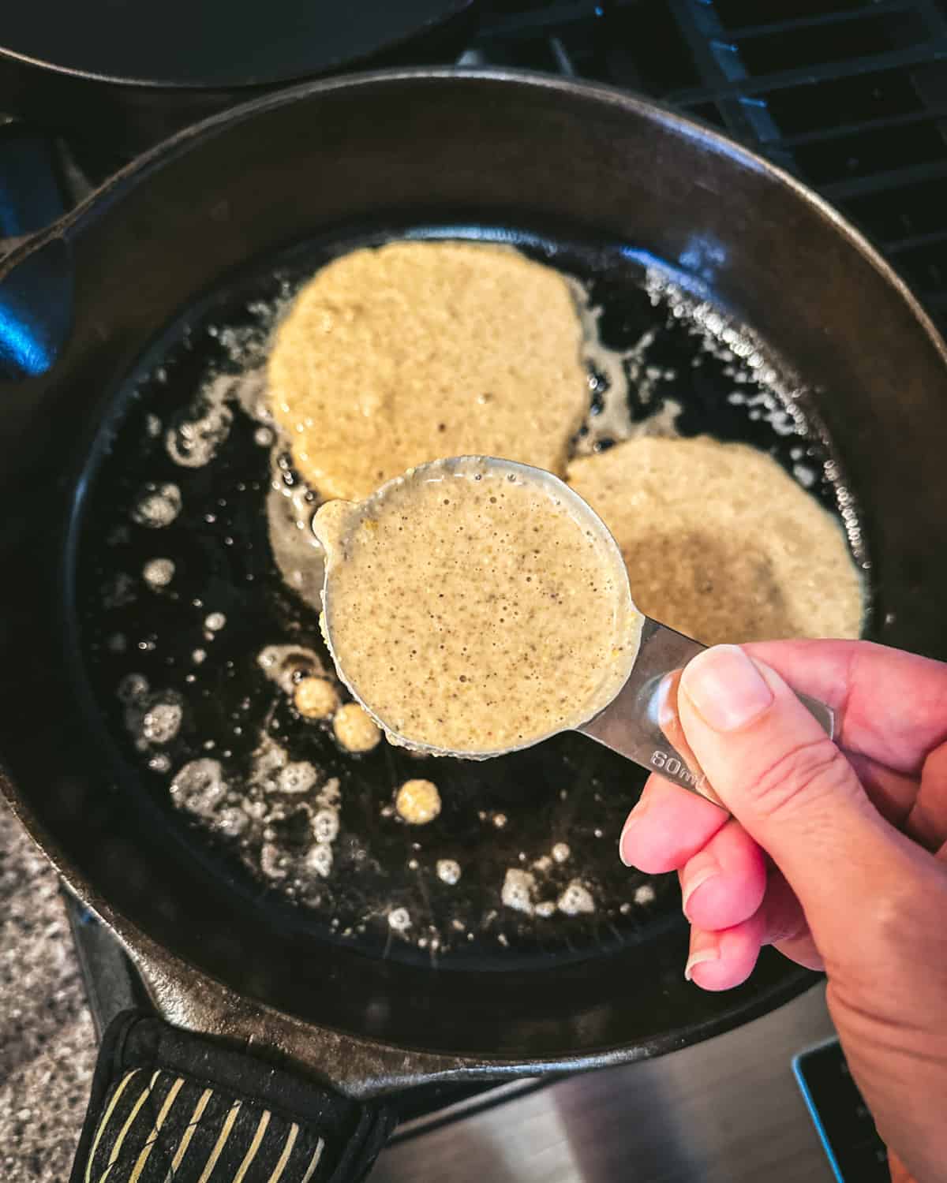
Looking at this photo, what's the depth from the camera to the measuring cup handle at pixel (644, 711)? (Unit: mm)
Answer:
Its depth is about 273 mm.
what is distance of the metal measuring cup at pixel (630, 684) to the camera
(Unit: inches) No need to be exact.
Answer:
Looks like 11 in.
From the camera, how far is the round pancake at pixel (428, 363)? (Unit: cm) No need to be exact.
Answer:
Looks like 33 cm.
